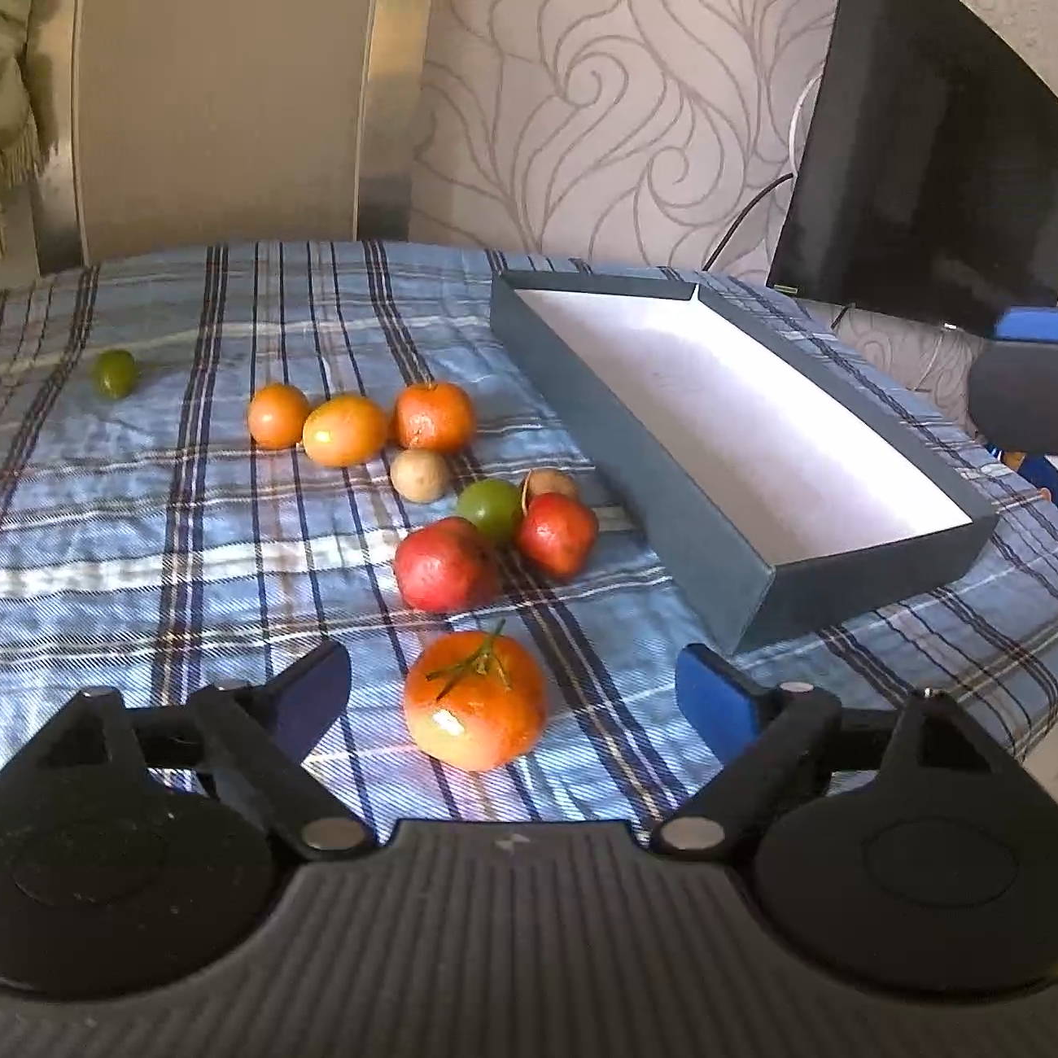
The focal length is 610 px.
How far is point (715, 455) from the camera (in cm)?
30.9
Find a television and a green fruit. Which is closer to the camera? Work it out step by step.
Television: pixel (947, 177), depth ≈ 62.8 cm
Green fruit: pixel (491, 504), depth ≈ 23.1 cm
Depths: 23.1 < 62.8
Answer: green fruit
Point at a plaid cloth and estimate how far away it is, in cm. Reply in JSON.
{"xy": [57, 538], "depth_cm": 20.4}
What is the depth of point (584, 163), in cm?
60.6
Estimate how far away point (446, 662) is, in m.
0.147
